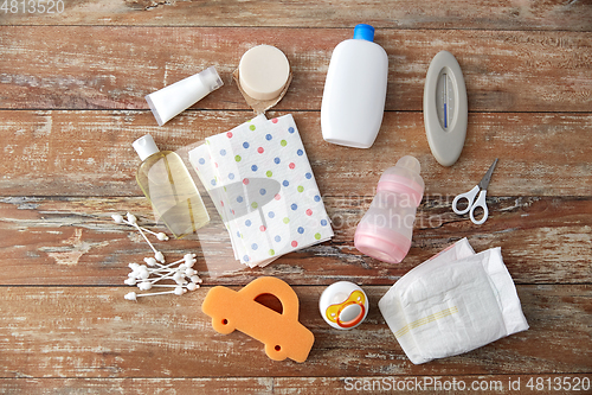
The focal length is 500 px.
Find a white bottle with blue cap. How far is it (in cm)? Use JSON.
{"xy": [355, 90], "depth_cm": 70.5}
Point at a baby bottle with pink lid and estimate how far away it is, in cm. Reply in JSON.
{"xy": [392, 212], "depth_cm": 70.3}
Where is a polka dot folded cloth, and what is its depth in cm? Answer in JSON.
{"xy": [263, 189], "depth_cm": 72.4}
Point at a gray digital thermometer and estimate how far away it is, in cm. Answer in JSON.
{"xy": [445, 108], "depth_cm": 74.4}
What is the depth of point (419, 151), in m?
0.743
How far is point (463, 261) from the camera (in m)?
0.710
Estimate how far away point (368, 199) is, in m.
0.736
